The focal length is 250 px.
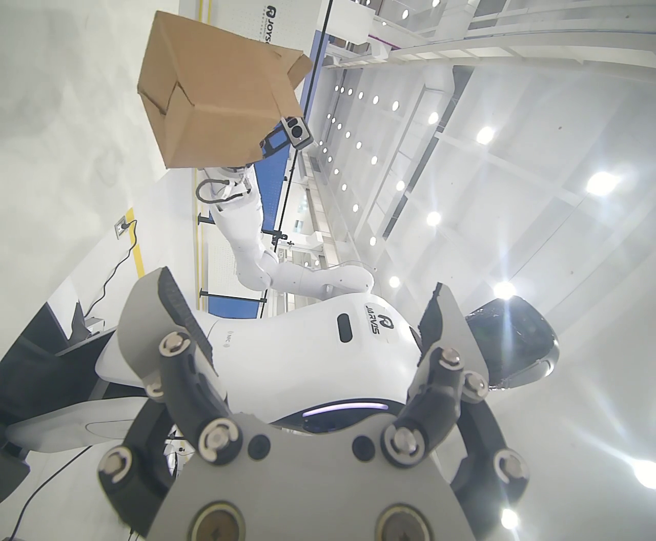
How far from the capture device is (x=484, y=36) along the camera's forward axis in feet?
10.729

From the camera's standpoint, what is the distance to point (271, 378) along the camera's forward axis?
0.425 metres

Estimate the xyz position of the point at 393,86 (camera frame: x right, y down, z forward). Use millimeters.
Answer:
(2050, -4833, 6071)

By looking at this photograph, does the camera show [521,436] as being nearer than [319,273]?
No

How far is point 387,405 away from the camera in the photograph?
1.261ft

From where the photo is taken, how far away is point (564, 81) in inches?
115.30

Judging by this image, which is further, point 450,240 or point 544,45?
point 450,240

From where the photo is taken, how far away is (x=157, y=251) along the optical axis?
217.1 cm

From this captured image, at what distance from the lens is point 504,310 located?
490 mm

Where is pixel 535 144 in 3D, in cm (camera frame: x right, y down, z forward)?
(327.2, -192.0, 336.6)

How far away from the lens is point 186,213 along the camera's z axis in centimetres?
283.8

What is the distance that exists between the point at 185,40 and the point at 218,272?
4.000 metres

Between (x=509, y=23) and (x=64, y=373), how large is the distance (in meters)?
5.521

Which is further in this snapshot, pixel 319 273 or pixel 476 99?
pixel 476 99

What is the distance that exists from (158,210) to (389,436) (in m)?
2.488

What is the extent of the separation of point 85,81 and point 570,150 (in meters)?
4.810

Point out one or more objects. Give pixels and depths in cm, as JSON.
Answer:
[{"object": "carton", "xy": [216, 92], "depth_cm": 16.7}]

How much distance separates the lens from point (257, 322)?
522 millimetres
